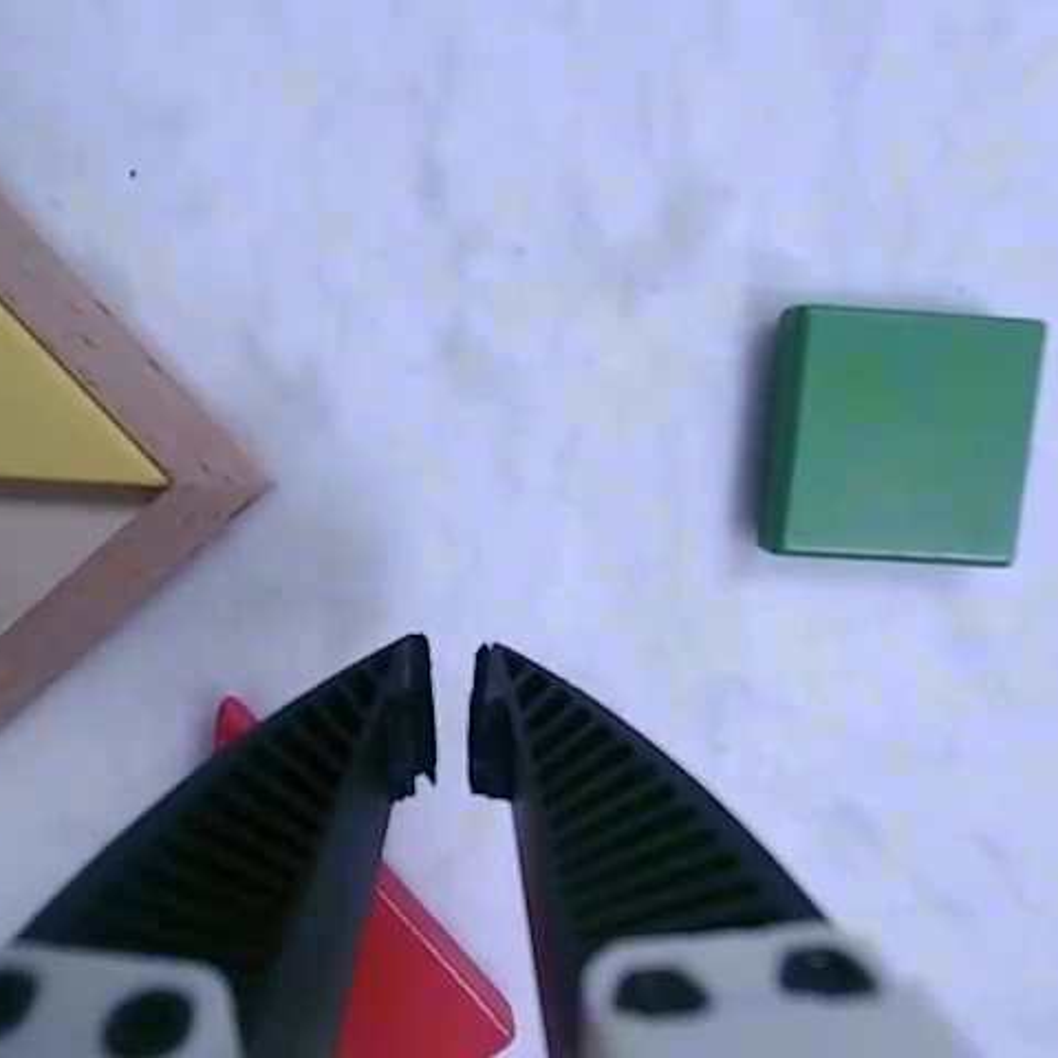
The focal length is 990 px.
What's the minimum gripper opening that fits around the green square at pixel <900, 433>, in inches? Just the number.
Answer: 1.4
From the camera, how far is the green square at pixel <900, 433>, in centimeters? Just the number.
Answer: 13.8
